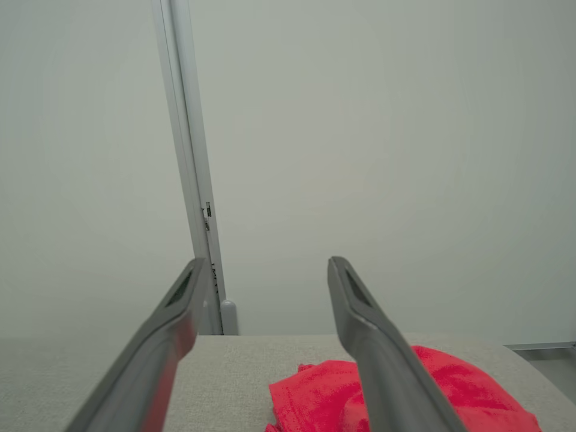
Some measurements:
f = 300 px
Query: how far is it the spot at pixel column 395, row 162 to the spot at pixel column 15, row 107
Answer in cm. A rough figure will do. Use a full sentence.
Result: The estimated distance from the spot at pixel column 15, row 107 to the spot at pixel column 395, row 162 is 85 centimeters.
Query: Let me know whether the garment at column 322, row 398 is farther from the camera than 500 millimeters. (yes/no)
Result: no
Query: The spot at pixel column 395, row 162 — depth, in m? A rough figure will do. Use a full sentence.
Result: The distance from the camera to the spot at pixel column 395, row 162 is 0.65 meters.
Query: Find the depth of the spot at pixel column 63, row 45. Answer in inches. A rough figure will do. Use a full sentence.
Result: The distance between the lens and the spot at pixel column 63, row 45 is 22 inches.
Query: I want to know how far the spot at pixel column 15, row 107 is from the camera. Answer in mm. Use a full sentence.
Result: The depth of the spot at pixel column 15, row 107 is 595 millimeters.
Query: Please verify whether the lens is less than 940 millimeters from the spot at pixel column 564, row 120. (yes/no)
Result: yes
